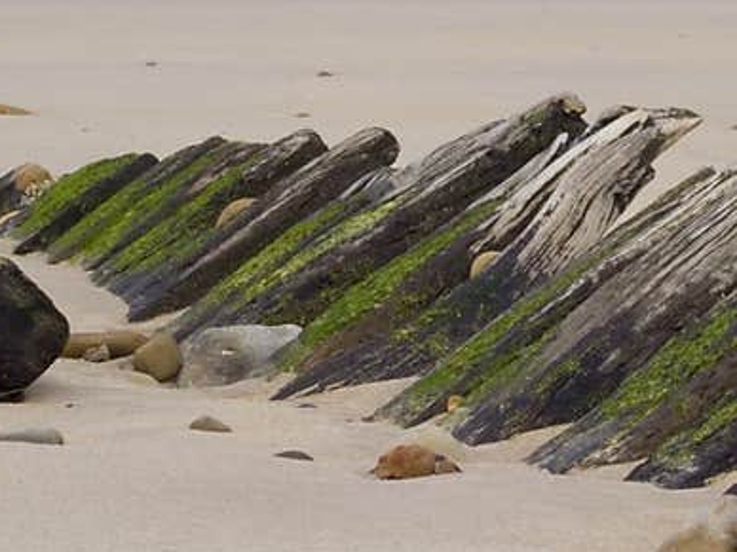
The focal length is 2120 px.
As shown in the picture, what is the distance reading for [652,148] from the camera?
6081mm

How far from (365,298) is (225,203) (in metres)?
1.56

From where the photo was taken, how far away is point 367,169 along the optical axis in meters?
7.26

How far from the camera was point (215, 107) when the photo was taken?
41.3 feet

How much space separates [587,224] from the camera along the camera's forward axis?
6.05m

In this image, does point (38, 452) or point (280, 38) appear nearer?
point (38, 452)

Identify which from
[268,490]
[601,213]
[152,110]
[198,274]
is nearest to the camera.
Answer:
[268,490]

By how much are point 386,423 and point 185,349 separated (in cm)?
104

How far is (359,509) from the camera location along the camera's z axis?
4.42 metres

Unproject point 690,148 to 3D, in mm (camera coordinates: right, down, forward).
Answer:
(1644, -650, 10770)

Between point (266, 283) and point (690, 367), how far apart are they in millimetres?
2017

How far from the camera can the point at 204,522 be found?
14.0 feet

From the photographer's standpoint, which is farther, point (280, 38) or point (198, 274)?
point (280, 38)

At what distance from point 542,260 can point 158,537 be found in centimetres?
220

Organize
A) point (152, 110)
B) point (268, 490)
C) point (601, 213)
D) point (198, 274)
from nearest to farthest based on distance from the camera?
point (268, 490) → point (601, 213) → point (198, 274) → point (152, 110)

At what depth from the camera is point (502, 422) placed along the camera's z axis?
5.27m

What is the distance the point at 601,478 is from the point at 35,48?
11992 mm

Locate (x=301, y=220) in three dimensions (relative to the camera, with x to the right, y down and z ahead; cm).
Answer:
(-23, -19, 720)

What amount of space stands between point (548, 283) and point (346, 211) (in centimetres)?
119

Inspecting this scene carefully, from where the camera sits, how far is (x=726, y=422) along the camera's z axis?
482 centimetres

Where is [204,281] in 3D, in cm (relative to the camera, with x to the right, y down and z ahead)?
(-56, 2, 725)

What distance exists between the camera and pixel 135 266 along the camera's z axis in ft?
25.4
